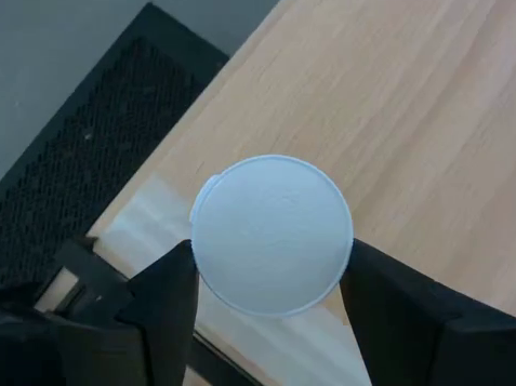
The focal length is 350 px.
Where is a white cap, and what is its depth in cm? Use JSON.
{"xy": [269, 216], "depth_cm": 9.6}
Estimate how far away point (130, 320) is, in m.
0.060
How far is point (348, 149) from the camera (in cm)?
18.3
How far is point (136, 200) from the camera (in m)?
0.180
